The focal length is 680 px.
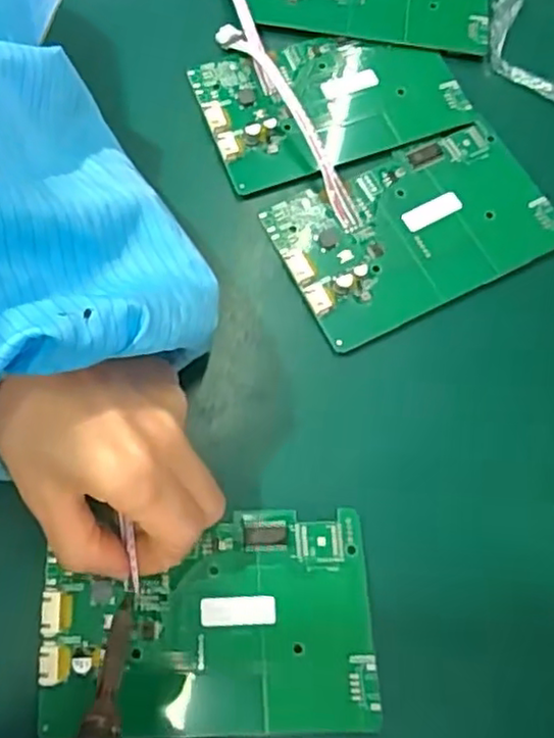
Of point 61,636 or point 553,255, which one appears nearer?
point 61,636

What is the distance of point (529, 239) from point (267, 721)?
244 mm

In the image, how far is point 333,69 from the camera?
352 mm

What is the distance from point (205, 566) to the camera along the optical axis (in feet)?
0.955

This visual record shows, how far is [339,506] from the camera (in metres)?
0.305

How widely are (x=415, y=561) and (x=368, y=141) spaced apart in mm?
201

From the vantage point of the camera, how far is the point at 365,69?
35.2 centimetres

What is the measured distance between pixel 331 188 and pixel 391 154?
1.55 inches

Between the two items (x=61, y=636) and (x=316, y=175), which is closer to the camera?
(x=61, y=636)

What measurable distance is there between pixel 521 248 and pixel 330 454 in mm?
139

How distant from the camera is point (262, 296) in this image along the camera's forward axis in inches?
12.69

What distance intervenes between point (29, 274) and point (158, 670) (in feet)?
0.538

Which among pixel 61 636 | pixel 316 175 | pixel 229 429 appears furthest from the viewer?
pixel 316 175

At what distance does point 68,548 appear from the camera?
257 millimetres

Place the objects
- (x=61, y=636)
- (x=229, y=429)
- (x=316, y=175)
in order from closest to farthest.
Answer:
(x=61, y=636) < (x=229, y=429) < (x=316, y=175)

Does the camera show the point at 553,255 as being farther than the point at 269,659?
Yes

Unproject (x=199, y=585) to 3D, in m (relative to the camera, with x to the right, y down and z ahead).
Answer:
(-0.034, 0.088, 0.289)

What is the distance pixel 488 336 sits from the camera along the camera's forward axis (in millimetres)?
333

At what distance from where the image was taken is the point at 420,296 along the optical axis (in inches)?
12.97

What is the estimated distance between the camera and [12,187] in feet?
0.787

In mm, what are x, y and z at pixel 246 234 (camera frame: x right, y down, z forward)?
(-16, -68, 330)

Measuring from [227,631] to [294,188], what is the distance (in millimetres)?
205

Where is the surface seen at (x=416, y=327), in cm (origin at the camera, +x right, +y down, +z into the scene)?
(6.4, -2.1, 32.8)
